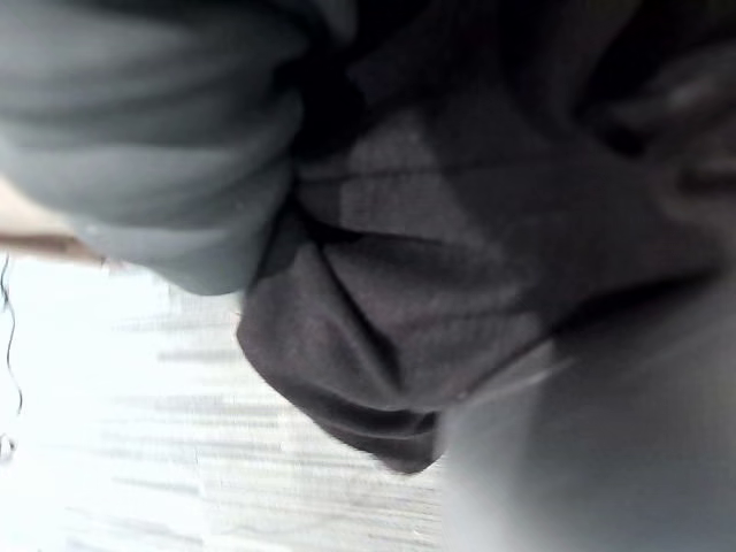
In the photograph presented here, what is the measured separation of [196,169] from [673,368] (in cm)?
10.0

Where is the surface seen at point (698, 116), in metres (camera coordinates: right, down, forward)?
(0.069, -0.035, 0.069)

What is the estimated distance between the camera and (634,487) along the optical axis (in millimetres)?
94

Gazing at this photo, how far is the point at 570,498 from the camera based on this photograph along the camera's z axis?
3.97 inches

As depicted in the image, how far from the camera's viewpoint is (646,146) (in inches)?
2.85

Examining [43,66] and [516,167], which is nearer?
[43,66]

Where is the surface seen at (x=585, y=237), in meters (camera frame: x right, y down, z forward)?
(0.049, -0.011, 0.075)

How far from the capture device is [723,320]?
6.8cm

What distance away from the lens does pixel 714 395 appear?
8.6 cm

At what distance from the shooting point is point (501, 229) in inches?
2.80

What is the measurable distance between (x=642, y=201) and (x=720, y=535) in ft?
0.277

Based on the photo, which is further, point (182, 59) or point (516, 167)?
point (516, 167)

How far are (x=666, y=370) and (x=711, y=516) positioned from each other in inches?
1.95

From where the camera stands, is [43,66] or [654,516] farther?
[654,516]

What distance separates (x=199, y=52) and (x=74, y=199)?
36mm

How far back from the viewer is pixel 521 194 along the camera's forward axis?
73 millimetres

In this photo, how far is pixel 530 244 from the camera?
0.073 meters

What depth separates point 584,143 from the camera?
0.073 metres

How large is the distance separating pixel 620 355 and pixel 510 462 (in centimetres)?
3.4

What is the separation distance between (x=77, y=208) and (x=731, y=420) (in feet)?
0.527

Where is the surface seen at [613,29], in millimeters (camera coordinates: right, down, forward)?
(49, -50, 65)
